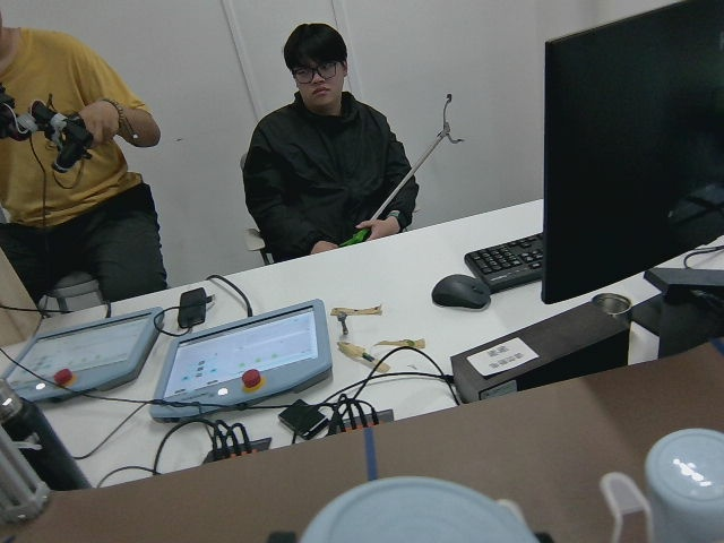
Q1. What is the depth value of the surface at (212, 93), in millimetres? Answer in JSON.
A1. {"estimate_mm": 2214}

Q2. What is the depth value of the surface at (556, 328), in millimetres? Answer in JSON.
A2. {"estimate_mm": 722}

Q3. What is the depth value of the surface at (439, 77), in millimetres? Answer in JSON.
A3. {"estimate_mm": 2285}

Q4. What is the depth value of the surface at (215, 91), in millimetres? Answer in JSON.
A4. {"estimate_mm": 2211}

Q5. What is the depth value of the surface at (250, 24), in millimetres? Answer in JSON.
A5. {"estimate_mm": 2110}

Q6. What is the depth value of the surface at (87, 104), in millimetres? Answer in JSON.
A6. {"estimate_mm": 1468}

